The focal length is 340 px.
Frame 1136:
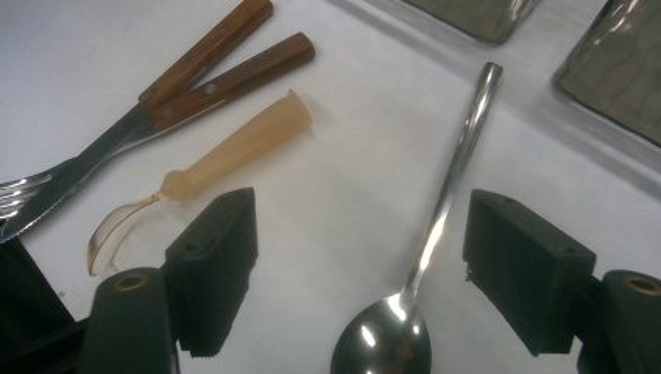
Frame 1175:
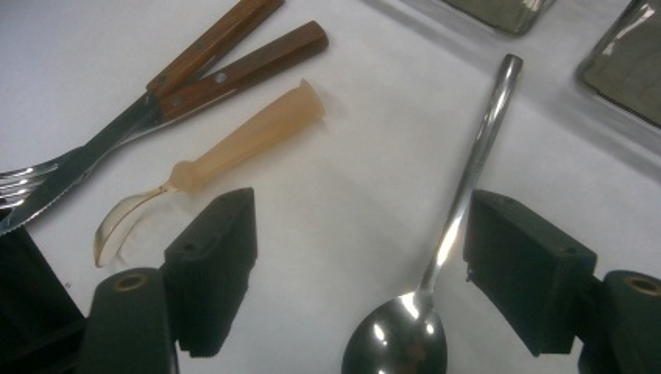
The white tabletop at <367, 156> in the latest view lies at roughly 167mm from the camera.
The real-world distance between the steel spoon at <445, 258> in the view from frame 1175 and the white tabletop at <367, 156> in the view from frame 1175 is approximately 59mm.
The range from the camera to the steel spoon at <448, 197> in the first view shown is 160mm.
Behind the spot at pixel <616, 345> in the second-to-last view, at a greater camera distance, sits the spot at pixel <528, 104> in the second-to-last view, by 119mm.
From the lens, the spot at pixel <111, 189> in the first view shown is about 182mm away.
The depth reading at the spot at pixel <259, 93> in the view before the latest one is 193mm.
